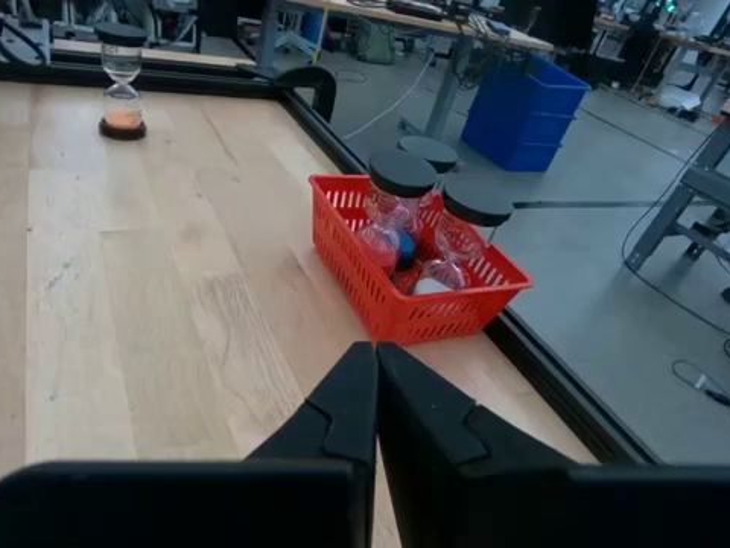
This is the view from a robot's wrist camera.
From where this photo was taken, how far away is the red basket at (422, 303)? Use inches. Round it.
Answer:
12 in
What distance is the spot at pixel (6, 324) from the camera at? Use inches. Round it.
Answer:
10 in
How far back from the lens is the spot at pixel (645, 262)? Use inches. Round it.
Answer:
99 in
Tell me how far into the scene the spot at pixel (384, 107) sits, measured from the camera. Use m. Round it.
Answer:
3.45 m
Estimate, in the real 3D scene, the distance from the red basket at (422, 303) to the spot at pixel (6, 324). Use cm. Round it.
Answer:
24 cm
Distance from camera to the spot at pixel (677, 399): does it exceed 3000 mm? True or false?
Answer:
false
